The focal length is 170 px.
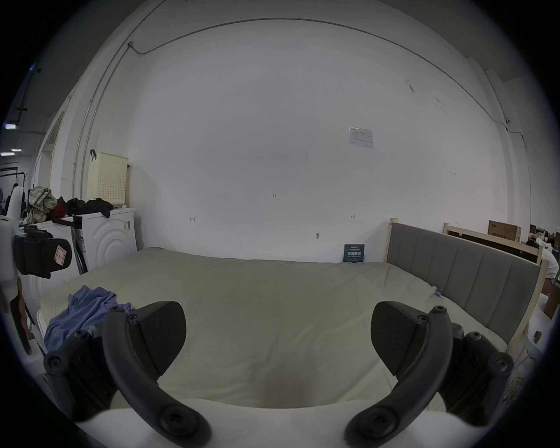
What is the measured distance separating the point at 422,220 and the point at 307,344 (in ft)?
4.89

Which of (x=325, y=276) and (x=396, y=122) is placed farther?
(x=396, y=122)

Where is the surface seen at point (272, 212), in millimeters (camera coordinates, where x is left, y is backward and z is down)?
(55, -1181, -84)

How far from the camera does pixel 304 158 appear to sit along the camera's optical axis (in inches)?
44.50

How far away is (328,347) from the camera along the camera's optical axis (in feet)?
1.28

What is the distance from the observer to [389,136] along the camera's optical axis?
3.540 ft

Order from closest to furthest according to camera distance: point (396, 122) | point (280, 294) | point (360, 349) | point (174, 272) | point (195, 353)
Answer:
point (195, 353) < point (360, 349) < point (280, 294) < point (174, 272) < point (396, 122)

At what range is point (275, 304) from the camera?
24.44 inches

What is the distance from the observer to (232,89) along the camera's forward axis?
106.0 cm

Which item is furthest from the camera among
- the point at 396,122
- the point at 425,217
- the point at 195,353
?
the point at 425,217

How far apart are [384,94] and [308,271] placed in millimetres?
1696

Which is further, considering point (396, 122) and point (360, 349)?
point (396, 122)

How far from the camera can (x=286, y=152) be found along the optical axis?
1.13 metres

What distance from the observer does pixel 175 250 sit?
123.4 cm

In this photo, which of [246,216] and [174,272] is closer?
[174,272]

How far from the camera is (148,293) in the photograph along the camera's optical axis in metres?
0.54

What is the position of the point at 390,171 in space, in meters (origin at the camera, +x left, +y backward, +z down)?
(-0.909, -1.119, -0.432)

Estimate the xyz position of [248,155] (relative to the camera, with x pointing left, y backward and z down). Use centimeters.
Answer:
(23.2, -113.5, -50.6)

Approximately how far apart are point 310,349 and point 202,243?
1110mm

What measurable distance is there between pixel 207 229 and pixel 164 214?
455 mm

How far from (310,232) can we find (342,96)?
117.4 centimetres

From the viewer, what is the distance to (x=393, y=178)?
1125 mm

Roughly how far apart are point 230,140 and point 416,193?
64.22 inches
